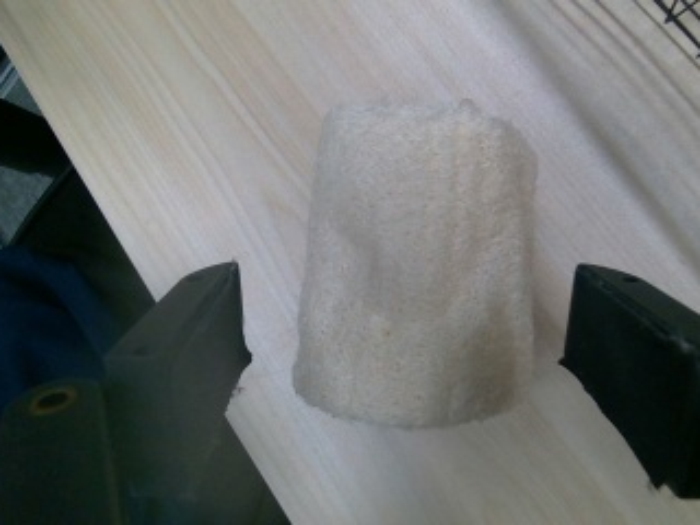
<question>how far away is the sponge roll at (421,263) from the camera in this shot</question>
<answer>10.9 cm</answer>
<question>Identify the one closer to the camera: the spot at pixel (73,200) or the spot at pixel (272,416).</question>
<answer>The spot at pixel (272,416)</answer>
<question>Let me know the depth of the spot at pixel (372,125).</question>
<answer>11.5 cm</answer>
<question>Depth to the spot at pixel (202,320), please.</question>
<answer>7.9 cm</answer>
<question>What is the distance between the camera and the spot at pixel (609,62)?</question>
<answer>14.6 cm</answer>
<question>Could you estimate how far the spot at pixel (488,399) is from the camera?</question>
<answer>11.1 cm</answer>
